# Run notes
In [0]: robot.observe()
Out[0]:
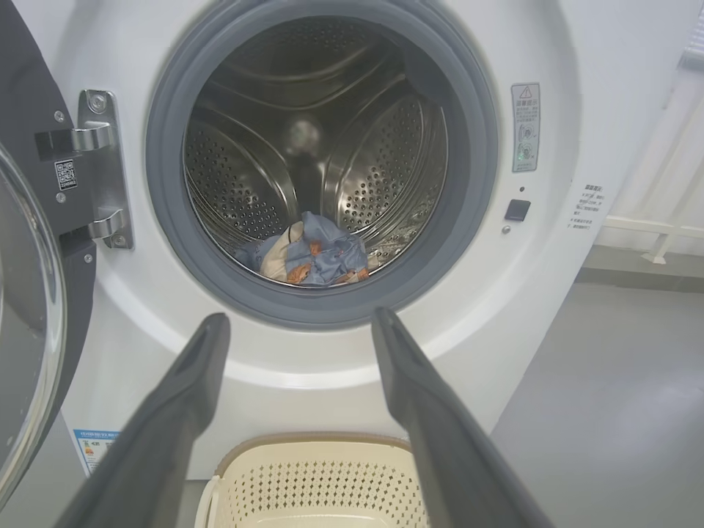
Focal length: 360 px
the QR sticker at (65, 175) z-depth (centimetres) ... 22.1
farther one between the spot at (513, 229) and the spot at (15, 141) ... spot at (513, 229)
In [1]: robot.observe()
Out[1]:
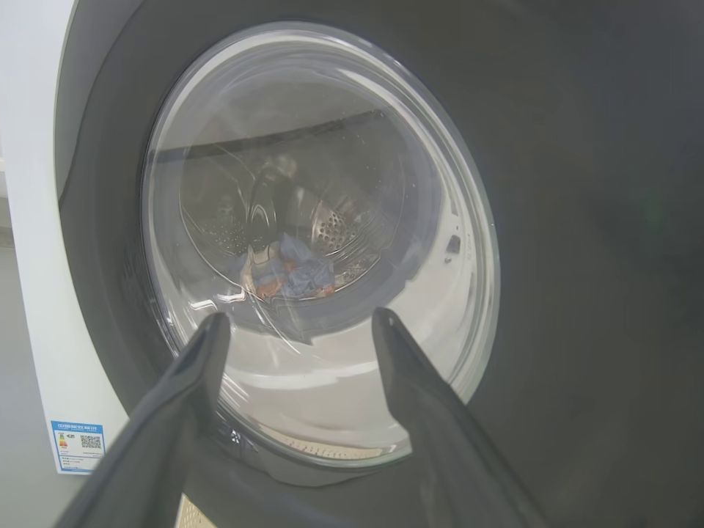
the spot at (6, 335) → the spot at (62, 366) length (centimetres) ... 47.0
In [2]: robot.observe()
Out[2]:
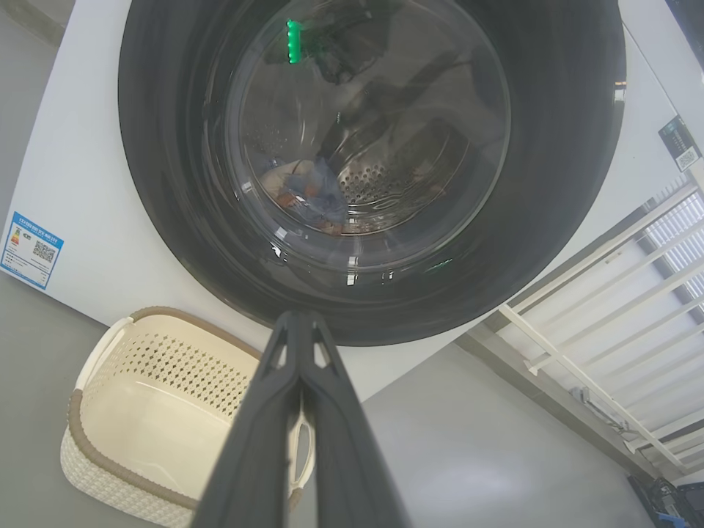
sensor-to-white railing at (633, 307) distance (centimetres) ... 143.0
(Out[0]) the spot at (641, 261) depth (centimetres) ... 138.4
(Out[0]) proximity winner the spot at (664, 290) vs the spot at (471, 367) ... spot at (471, 367)
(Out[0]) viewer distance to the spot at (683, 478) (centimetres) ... 67.0
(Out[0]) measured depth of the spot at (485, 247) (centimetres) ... 39.3
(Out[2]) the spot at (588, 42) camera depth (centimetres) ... 29.1
